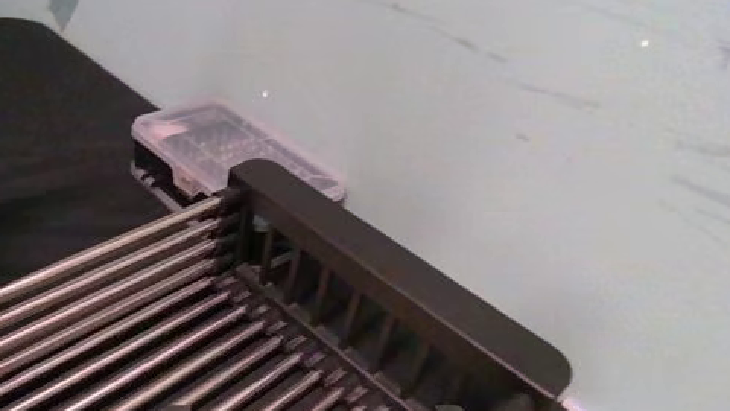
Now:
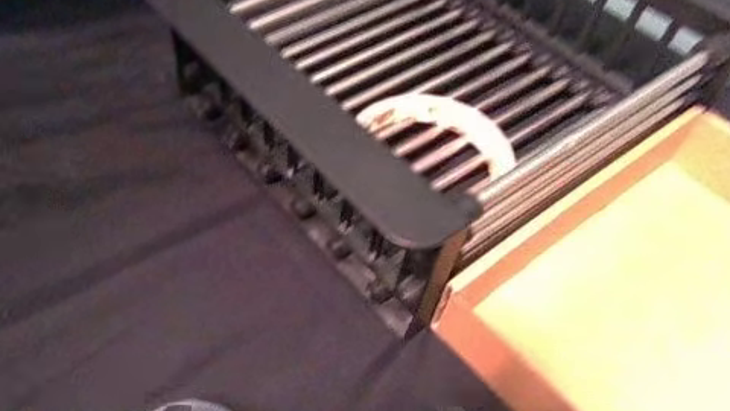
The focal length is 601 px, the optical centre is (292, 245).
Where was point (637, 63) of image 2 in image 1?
[437, 392]
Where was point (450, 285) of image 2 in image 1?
out of view
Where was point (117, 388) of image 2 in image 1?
out of view
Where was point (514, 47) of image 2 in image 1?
[306, 358]
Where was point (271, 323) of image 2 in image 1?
out of view
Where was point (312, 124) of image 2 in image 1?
out of view
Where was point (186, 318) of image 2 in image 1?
out of view
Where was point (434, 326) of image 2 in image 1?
out of view
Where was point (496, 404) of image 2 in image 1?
out of view
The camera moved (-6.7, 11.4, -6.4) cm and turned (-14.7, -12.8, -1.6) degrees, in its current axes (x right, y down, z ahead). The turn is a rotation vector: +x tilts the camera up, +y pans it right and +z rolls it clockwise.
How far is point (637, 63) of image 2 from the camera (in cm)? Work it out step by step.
In image 1: (437, 392)
Lens distortion: small
With the camera's turn undone = (437, 392) rotated by (14.7, 12.8, 1.6) degrees = (581, 246)
Disparity in y = 246 − 63 = 183 px
Pixels from centre = 246 − 245 = 1 px
Depth = (focal length × move down − pixels from centre × move ahead) / disparity = (601 × 11.4 − 1 × (-6.4)) / 183 = (6851.4 − (-6.4)) / 183 = 6857.8 / 183 = 37.5 cm
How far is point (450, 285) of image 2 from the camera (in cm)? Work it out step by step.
In image 1: out of view, so can't triangulate
Depth by eye ≈ 26.1 cm
